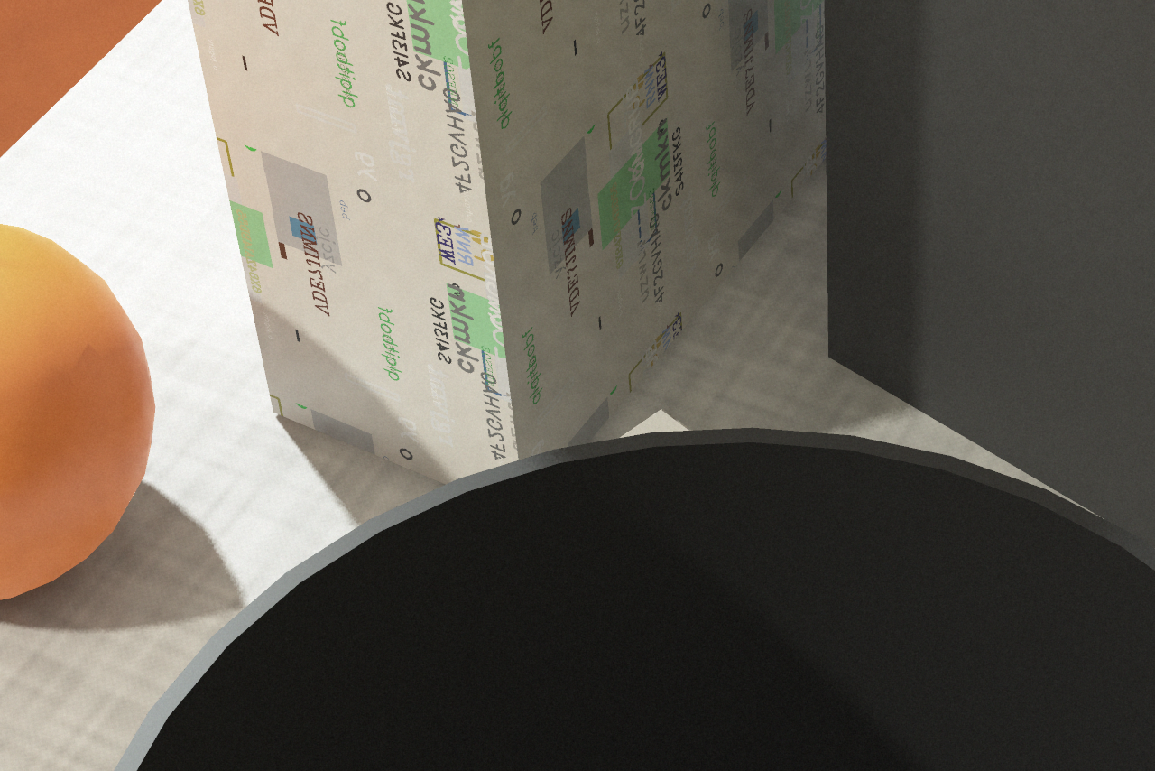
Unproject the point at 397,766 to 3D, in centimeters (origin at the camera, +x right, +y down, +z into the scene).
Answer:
(-2.8, 5.9, 43.8)

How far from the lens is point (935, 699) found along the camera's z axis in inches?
17.38

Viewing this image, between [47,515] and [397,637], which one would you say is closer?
[397,637]

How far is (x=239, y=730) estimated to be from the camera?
403 mm

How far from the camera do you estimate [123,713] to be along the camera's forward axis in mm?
509

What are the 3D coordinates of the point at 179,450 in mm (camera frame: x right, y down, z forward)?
(-79, 13, 555)

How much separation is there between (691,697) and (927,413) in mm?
116

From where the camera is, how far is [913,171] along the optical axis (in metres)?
0.508

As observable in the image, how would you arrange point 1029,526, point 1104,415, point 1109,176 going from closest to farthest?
1. point 1029,526
2. point 1109,176
3. point 1104,415

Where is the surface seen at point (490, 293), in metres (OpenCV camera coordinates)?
(-0.015, -0.016, 0.495)

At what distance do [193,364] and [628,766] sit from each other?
155 millimetres

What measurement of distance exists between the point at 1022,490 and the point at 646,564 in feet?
0.201

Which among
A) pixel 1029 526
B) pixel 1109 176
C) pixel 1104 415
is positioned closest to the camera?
pixel 1029 526

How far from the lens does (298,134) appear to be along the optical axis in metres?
0.496

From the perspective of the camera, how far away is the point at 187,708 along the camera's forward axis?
38.8cm

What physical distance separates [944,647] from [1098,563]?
4.0 cm

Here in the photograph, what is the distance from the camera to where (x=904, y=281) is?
1.735 ft

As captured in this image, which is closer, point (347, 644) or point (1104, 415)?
point (347, 644)

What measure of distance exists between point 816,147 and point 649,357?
2.71 inches

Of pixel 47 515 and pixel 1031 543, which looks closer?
pixel 1031 543

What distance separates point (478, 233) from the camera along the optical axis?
0.486 m

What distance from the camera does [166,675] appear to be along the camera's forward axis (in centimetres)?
51.4

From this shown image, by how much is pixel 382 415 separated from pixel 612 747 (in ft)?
0.347
